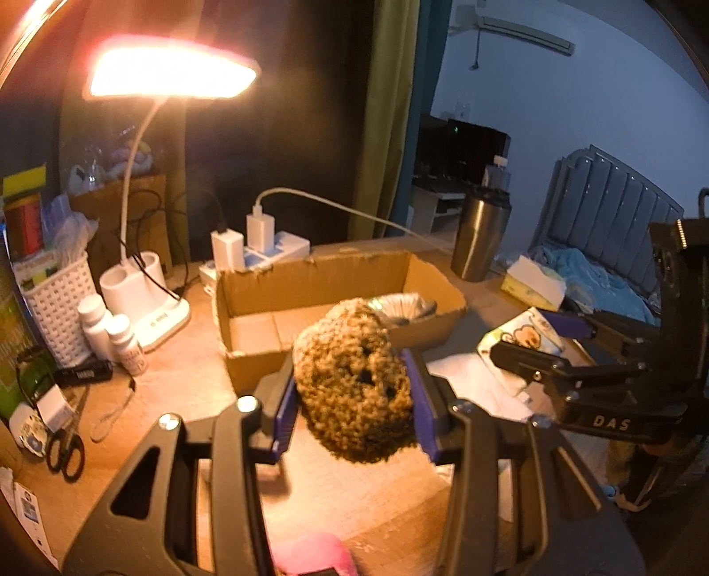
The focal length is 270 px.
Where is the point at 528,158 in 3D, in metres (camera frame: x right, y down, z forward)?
(1.303, -0.942, 1.532)

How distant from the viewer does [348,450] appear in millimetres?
86

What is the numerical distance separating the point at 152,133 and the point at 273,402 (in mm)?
468

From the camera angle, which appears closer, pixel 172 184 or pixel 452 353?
pixel 452 353

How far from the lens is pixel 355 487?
0.171 metres

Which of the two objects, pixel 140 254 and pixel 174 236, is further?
pixel 174 236

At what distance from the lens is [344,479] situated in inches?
6.93

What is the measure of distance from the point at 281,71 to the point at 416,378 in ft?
2.860

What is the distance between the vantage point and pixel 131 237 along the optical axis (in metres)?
0.266

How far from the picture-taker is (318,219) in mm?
955

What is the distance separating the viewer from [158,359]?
23.6 centimetres

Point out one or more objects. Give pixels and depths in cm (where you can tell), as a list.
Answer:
- open cardboard box [310, 277]: 32.8 cm
- white basket [58, 301]
- curly brown plush toy [355, 381]: 9.3 cm
- power strip [266, 248]: 41.3 cm
- lit desk lamp [173, 75]

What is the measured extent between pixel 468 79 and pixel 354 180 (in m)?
1.518

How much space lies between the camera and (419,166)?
1.481 m

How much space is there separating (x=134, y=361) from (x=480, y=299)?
1.611ft

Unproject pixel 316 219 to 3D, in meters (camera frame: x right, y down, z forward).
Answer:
(-0.130, -0.241, 0.947)

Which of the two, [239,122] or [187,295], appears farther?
[239,122]

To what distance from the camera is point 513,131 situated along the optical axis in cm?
149.7
